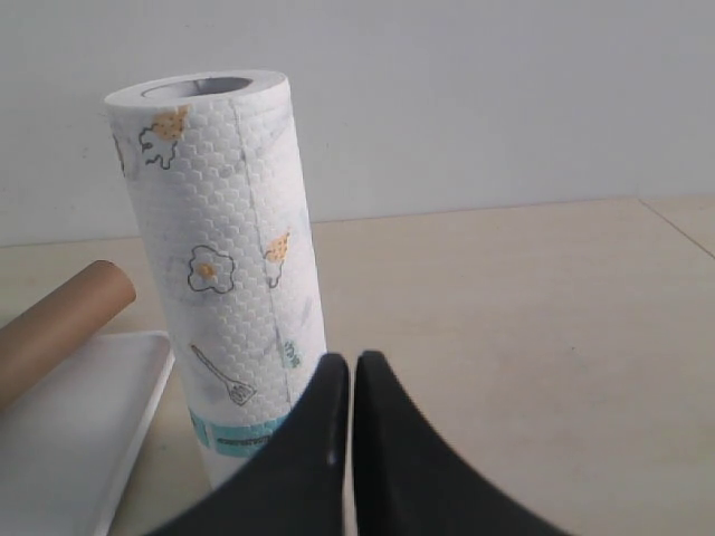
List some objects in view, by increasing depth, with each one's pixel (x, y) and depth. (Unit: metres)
white paper towel roll: [211, 168]; 0.226 m
white tray: [69, 446]; 0.390 m
brown cardboard tube: [44, 335]; 0.440 m

